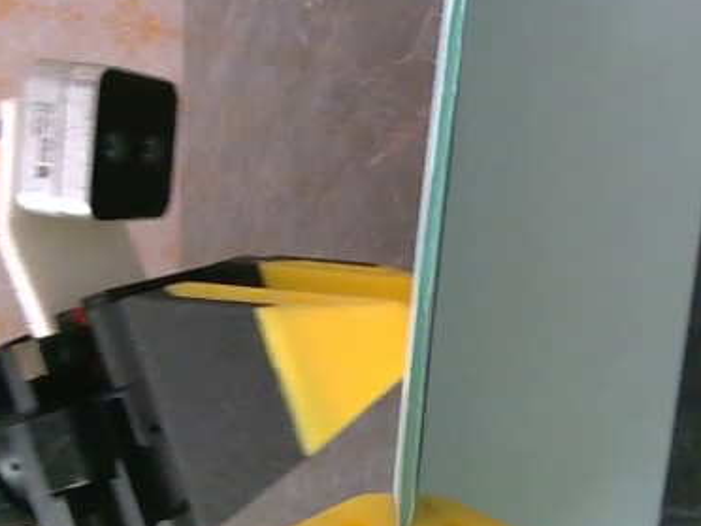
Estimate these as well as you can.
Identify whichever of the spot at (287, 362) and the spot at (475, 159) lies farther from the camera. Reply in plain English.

Checking the spot at (287, 362) against the spot at (475, 159), the farther from the camera turns out to be the spot at (287, 362).

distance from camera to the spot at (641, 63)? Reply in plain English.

Along the camera's viewing axis, the spot at (641, 63) is 0.105 m out.

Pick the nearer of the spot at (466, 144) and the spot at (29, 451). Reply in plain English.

Looking at the spot at (466, 144) and the spot at (29, 451), the camera sits closer to the spot at (466, 144).

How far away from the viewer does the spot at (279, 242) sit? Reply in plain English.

The depth of the spot at (279, 242) is 0.426 m.

